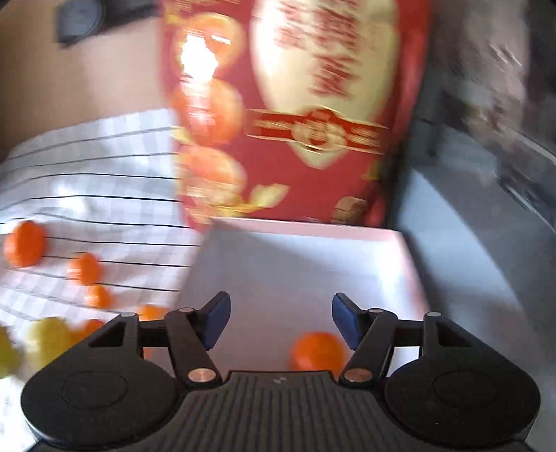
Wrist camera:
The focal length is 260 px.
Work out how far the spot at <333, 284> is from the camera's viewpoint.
Somewhere near 0.280 m.
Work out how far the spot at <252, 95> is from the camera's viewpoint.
Somewhere near 0.214 m.
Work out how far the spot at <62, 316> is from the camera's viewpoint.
Somewhere near 0.223 m.
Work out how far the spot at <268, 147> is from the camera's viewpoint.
Somewhere near 0.236 m.
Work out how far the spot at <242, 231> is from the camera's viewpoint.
Somewhere near 0.273 m.
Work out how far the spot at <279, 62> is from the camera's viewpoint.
Somewhere near 0.194 m.
